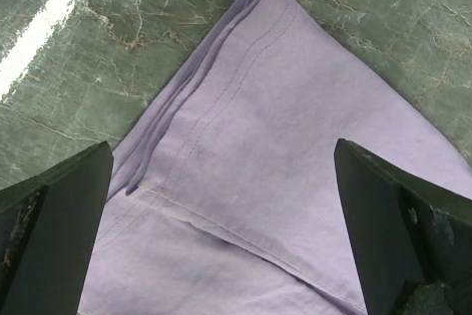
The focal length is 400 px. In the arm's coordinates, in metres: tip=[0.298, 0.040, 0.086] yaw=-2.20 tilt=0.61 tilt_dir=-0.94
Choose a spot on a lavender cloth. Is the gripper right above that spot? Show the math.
Lavender cloth: pixel (225, 247)
Spot straight below the gripper: (195, 97)
Offset right in the picture: about 0.015 m
Offset up in the picture: about -0.098 m
Picture right, in the arm's axes = (cos(yaw), sin(yaw)) = (cos(-2.20), sin(-2.20)) = (-0.589, -0.808)
Picture up, in the arm's axes = (-sin(yaw), cos(yaw)) = (0.808, -0.589)
Move = offset right * picture right + offset up * picture up = 0.015 * (-0.589, -0.808) + (-0.098) * (0.808, -0.589) = (-0.088, 0.046) m
New position = tip + move = (0.298, 0.040) + (-0.088, 0.046) = (0.210, 0.086) m
Distance to move = sqrt((-0.088)^2 + 0.046^2) = 0.099 m
Lined up (within 0.02 m)? 0.099 >= 0.02, so no
